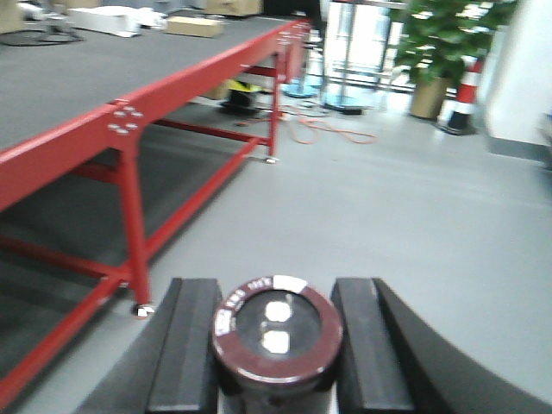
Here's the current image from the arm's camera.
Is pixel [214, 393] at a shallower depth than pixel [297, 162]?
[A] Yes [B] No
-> A
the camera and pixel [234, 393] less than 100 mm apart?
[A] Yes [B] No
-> A
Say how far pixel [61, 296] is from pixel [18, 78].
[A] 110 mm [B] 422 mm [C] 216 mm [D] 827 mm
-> D
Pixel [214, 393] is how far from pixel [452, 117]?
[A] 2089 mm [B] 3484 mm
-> B
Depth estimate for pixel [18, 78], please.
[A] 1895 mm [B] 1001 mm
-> B
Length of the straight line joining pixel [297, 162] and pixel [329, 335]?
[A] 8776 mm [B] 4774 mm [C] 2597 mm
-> C
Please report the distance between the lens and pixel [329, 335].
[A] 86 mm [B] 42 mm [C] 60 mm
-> A
